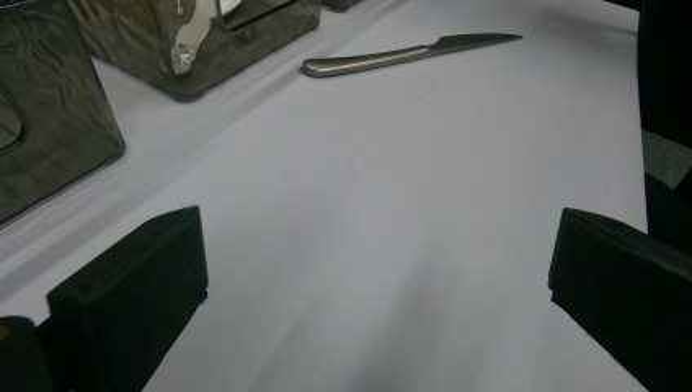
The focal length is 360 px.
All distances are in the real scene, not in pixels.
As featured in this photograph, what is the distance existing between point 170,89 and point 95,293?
7.29 inches

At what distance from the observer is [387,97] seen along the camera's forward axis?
0.808 feet

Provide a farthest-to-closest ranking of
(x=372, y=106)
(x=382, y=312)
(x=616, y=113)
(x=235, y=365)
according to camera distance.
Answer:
(x=616, y=113), (x=372, y=106), (x=382, y=312), (x=235, y=365)

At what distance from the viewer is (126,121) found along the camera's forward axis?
196mm

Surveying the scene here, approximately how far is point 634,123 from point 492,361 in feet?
0.798

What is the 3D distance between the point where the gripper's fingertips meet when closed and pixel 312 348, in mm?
58

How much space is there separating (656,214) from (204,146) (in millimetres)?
370

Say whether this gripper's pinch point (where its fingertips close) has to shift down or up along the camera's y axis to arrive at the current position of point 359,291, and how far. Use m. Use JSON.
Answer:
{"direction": "down", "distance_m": 0.033}

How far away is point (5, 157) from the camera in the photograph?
13.5cm

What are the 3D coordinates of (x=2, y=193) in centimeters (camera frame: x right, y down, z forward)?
(-13.7, -0.1, 14.1)

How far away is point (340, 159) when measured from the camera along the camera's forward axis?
0.201 meters

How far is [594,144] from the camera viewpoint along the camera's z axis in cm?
24.6

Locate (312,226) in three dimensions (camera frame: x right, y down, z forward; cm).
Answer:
(-1.6, 1.4, 16.9)

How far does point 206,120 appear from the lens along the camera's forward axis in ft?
0.675

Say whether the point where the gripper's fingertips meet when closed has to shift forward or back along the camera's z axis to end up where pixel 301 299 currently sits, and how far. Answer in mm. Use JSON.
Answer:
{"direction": "forward", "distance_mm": 31}

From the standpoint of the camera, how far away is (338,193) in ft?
0.605

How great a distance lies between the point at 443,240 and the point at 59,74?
0.178 metres

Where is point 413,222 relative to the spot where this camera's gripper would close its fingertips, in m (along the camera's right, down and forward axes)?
(0.024, 0.006, 0.065)

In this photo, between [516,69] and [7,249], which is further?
[516,69]

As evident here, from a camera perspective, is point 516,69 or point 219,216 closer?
point 219,216

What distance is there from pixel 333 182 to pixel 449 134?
3.54 inches

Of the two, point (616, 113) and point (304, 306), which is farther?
point (616, 113)

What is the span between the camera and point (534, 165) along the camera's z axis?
22.2cm

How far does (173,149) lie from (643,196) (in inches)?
10.95

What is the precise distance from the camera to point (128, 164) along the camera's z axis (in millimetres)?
177

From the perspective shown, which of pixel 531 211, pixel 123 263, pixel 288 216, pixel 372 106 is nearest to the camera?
pixel 123 263

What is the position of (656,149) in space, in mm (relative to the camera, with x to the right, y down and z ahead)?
(977, -147, 1106)
